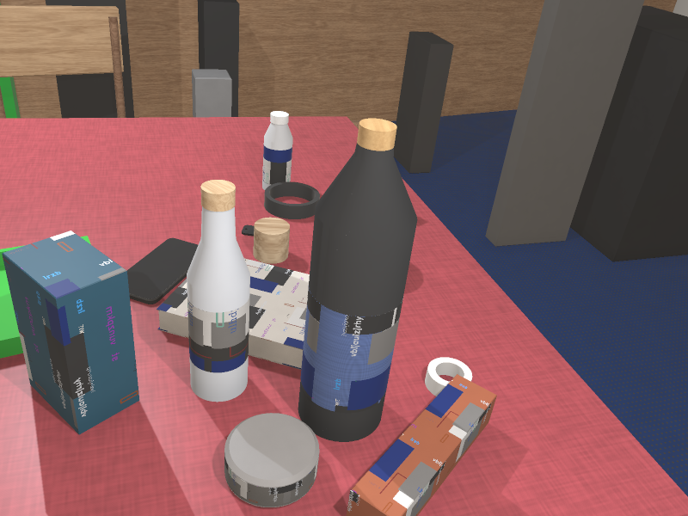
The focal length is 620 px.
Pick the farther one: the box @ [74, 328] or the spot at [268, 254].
The more distant is the spot at [268, 254].

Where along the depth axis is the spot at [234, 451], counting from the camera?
Around 54.7 cm.

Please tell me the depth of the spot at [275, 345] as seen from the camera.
I'd say 69.2 cm.

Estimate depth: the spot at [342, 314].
53.4 cm from the camera.

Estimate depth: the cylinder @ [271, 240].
I'd estimate 85.9 cm.

